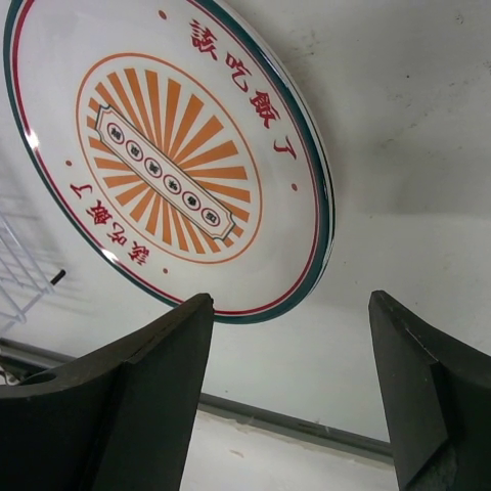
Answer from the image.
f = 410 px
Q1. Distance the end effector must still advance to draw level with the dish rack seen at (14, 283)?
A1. 6.0 in forward.

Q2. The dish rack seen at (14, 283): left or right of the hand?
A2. Left!

